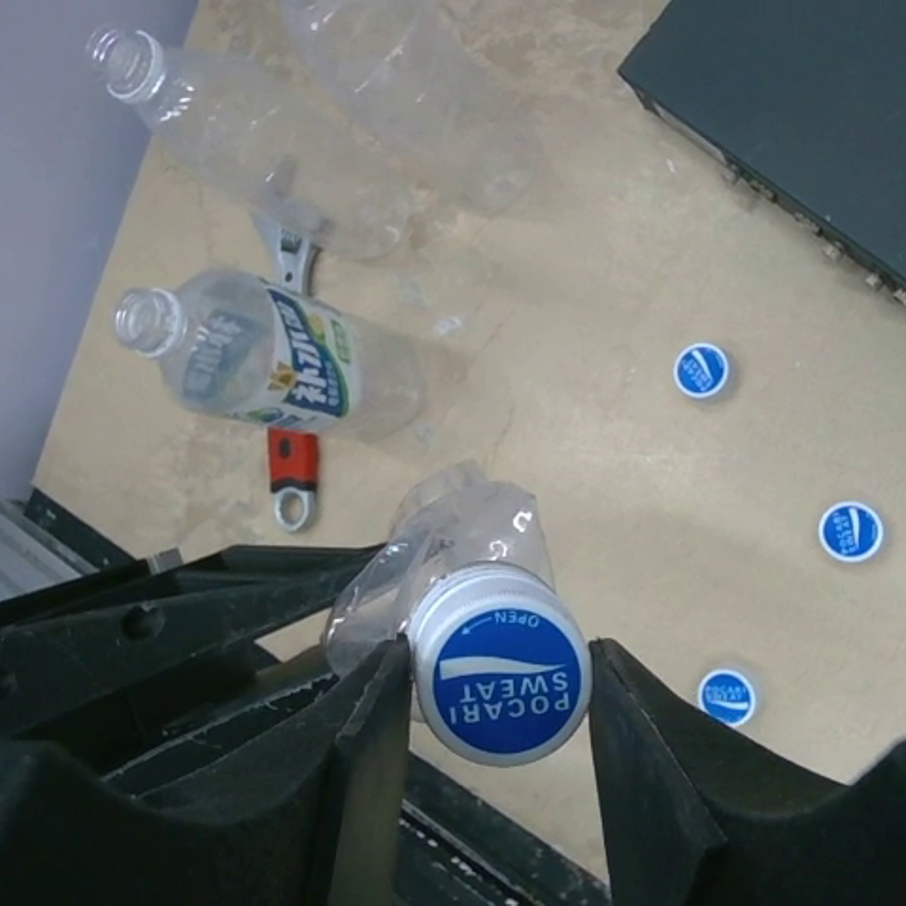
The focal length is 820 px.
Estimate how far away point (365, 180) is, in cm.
48.7
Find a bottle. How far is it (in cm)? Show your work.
Pixel: (240, 127)
Opposite edges: (214, 185), (283, 86)
Size in the image = sqrt((283 - 214)^2 + (185 - 86)^2) = 121 px
True size: about 6.3 cm
Distance = focal length * true size / size in the image = 820 * 6.3 / 121 = 42.7 cm
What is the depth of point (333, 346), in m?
0.434
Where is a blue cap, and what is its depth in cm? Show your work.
Pixel: (850, 523)
Opposite edges: (820, 532), (884, 532)
Size in the image = 884 - 820 = 64 px
True size: about 2.9 cm
Distance = focal length * true size / size in the image = 820 * 2.9 / 64 = 37.2 cm
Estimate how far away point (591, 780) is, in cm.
45.4
